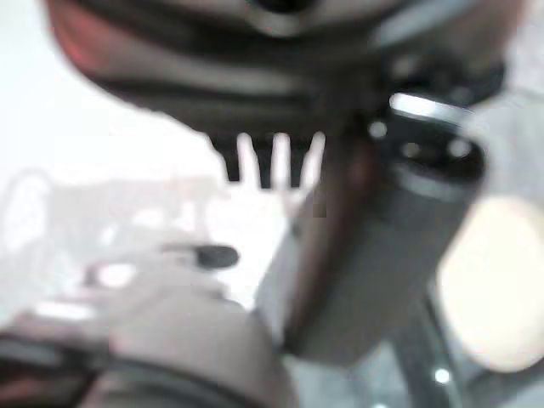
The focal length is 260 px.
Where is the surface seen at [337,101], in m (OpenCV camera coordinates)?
(0.010, -0.022, 0.050)

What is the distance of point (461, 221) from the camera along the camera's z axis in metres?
0.05

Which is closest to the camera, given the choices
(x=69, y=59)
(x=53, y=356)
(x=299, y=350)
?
(x=69, y=59)

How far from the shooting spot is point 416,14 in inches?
1.46

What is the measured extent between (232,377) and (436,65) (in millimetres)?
86

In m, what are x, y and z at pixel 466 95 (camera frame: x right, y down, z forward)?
(0.033, -0.021, 0.046)

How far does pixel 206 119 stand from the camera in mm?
61

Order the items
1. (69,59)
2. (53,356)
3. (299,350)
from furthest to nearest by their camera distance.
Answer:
(299,350) → (53,356) → (69,59)

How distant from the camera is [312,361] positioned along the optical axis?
0.10m

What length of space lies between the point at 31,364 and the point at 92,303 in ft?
0.08

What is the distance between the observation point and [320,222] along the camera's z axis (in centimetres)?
6.8

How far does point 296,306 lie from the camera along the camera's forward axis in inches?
3.66

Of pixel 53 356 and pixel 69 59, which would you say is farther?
pixel 53 356

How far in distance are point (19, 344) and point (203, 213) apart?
0.49 meters

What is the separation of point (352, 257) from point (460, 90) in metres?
0.04

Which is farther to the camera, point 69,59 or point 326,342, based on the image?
point 326,342

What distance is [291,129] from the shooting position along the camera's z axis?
0.201 ft

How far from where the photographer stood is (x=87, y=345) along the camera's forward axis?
0.07m

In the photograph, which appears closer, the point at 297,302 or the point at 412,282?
the point at 412,282

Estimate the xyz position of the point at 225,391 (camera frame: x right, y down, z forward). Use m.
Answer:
(-0.016, 0.048, 0.069)

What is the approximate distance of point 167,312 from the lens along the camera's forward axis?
0.292ft

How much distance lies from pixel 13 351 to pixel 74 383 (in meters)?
0.02

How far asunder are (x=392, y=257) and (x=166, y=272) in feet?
0.41
